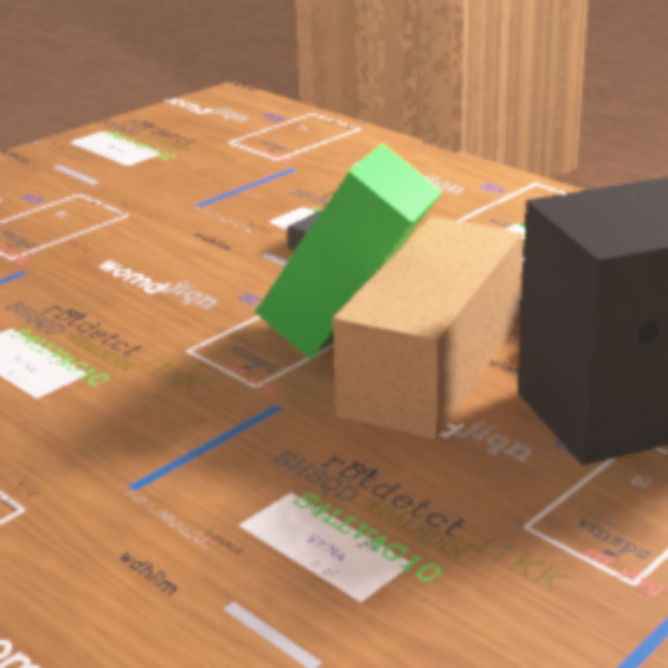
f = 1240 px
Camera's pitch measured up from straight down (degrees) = 61
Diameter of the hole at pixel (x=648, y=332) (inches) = 0.4
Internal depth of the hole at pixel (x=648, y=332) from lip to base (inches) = 0.2
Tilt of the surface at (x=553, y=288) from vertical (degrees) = 0
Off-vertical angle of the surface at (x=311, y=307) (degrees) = 0
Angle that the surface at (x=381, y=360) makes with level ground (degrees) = 90
